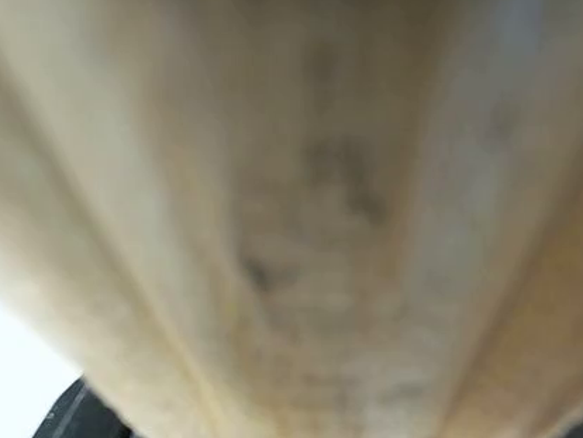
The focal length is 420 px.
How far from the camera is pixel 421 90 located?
0.115 ft

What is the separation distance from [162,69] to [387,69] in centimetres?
1.8

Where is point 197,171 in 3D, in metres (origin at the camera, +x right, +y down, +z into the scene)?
(-0.008, -0.004, 0.038)

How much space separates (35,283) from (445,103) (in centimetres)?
4.4

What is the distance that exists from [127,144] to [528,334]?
4.4 cm

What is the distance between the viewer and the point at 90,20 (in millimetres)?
35

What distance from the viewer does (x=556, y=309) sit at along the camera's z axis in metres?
0.04

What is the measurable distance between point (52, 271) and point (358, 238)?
3.1 centimetres

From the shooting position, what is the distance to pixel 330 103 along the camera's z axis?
0.118 feet

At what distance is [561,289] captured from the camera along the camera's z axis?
4.1 centimetres

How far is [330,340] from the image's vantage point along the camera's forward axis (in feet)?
0.15

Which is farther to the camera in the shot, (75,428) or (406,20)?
(75,428)

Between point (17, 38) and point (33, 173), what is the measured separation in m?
0.01

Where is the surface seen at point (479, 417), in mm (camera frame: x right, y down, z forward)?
(23, 24, 50)

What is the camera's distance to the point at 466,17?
0.107ft

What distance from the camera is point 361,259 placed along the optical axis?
4.1 centimetres

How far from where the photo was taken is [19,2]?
35 mm

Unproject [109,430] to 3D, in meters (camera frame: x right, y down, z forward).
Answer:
(-0.023, 0.026, 0.054)

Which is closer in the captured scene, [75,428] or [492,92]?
[492,92]
